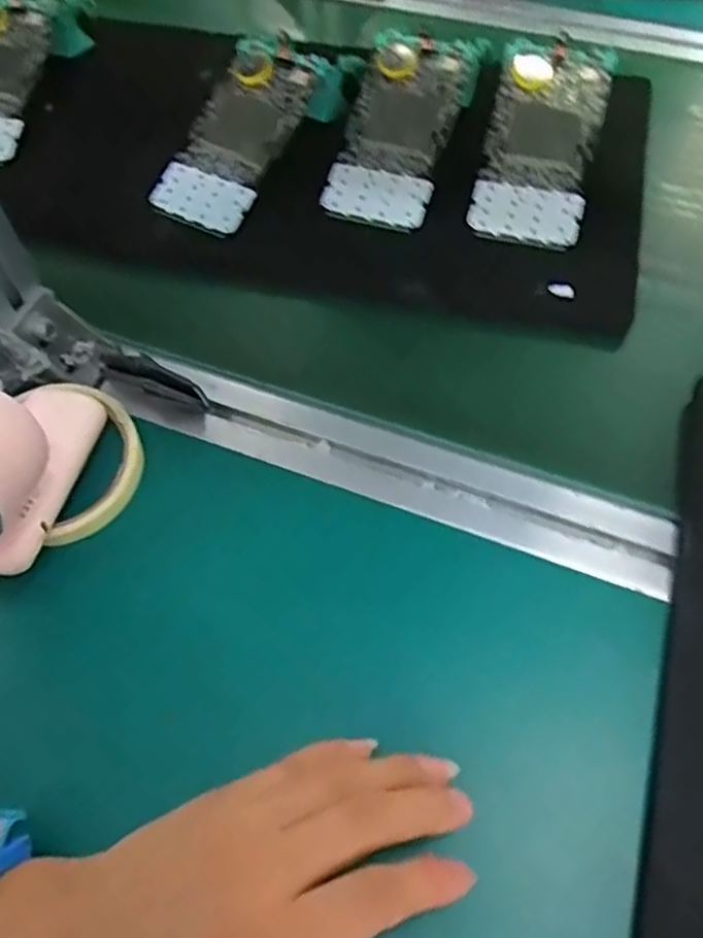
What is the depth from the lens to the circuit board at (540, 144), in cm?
44.7
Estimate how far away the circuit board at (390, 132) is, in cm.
46.1
